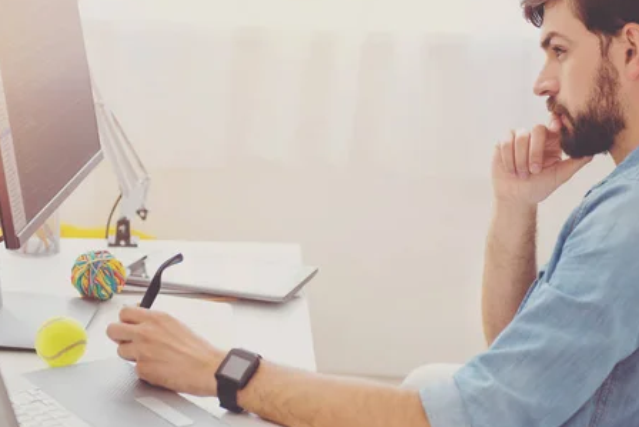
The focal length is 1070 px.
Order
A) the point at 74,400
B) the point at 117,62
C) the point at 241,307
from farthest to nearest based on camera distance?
the point at 117,62
the point at 241,307
the point at 74,400

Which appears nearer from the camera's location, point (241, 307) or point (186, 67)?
point (241, 307)

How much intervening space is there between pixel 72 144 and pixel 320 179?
128 cm

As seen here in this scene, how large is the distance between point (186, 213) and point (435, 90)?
2.36 feet

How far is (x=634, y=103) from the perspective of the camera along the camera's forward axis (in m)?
1.26

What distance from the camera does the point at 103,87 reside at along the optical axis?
8.60ft

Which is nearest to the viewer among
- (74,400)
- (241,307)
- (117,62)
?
(74,400)

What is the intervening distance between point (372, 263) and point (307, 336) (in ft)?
4.55

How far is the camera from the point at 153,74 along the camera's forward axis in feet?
8.61

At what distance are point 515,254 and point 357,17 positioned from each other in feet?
3.71

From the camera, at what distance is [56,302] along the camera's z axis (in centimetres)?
149

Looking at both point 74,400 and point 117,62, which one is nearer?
point 74,400

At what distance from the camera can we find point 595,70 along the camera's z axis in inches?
50.7

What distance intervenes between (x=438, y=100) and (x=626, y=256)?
167cm

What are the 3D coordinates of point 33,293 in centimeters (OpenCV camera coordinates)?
(-41, 11, 153)

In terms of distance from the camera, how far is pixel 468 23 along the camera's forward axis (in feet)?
8.73

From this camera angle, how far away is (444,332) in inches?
113

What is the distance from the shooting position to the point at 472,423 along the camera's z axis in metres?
1.03

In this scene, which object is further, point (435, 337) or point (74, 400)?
point (435, 337)

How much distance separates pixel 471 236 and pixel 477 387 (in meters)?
1.80

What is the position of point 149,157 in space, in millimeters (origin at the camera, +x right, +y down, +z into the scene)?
(-427, -139, 2689)

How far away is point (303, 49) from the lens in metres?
2.64

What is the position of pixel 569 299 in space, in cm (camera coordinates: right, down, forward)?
(24, 8, 103)
